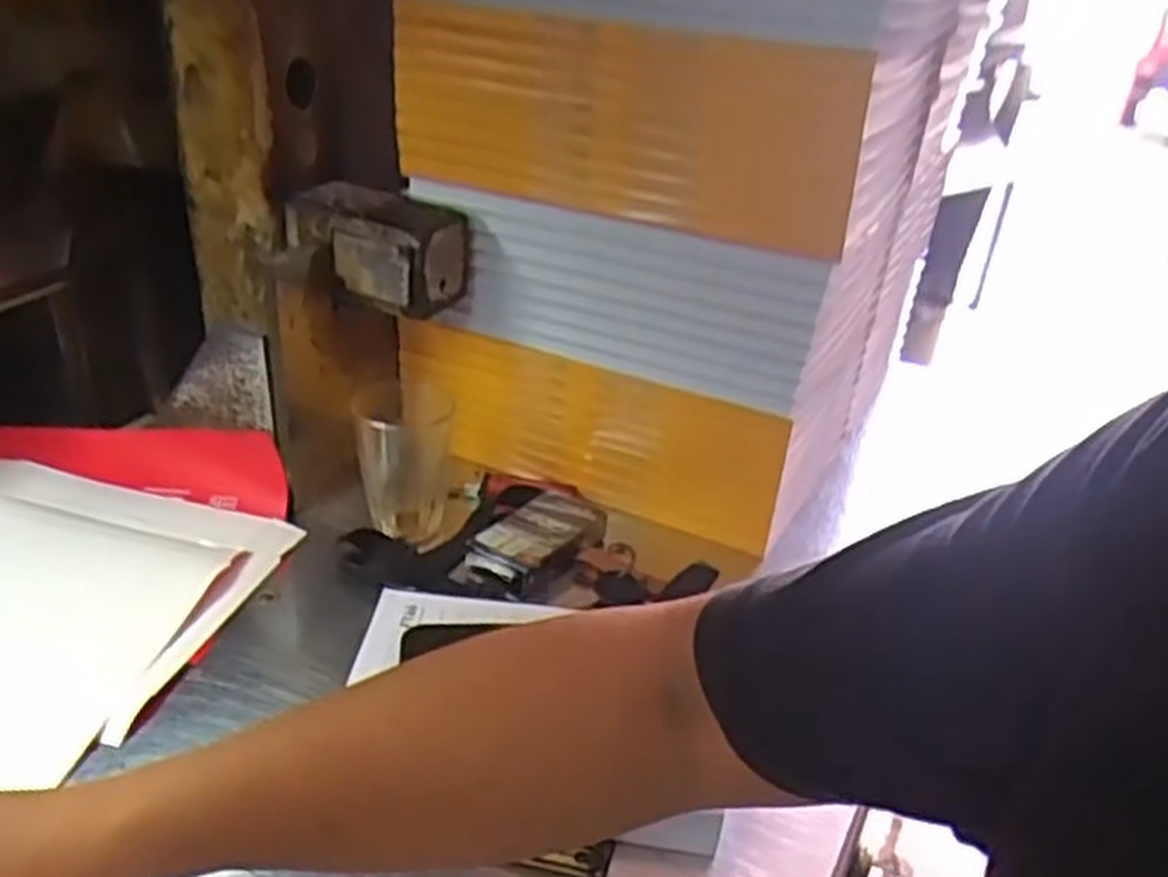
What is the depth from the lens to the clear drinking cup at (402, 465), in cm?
72.0
